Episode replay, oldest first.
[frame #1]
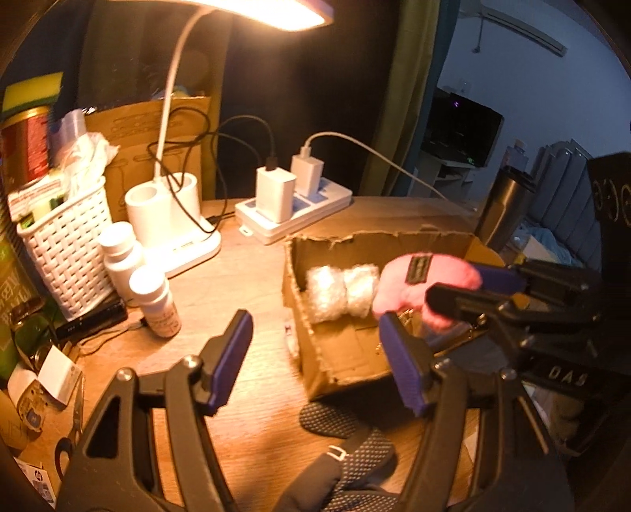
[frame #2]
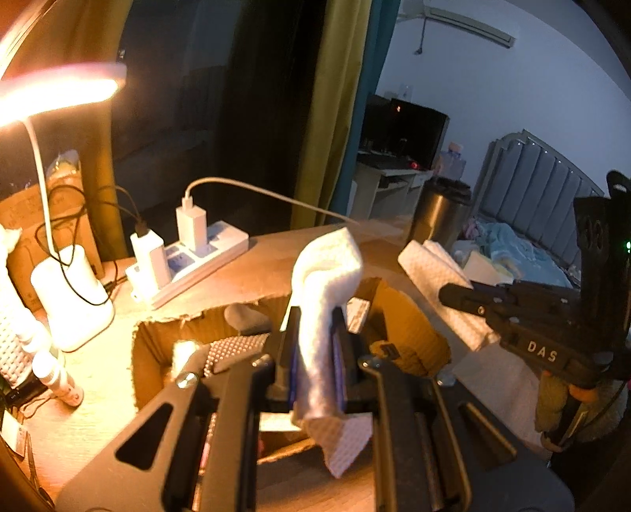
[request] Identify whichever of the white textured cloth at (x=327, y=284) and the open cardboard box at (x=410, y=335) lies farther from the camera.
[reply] the open cardboard box
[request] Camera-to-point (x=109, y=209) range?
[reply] ~29.3 cm
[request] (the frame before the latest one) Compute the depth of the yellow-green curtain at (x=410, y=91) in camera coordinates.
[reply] ~68.9 cm
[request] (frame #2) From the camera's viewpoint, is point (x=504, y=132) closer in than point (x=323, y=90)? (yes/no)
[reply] no
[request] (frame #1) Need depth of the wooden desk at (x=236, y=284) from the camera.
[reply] ~24.2 cm
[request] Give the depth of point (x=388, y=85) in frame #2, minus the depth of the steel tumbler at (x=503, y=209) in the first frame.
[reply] 123.5 cm
